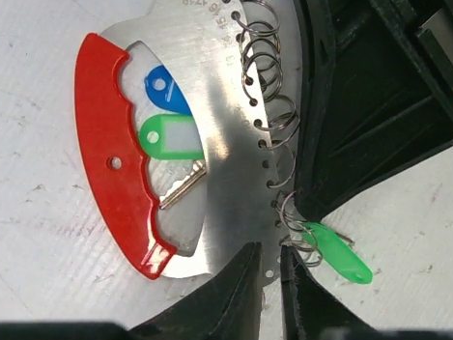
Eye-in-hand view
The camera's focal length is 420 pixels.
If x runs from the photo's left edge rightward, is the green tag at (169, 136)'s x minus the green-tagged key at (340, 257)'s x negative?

yes

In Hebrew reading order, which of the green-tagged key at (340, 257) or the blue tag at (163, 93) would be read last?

the blue tag

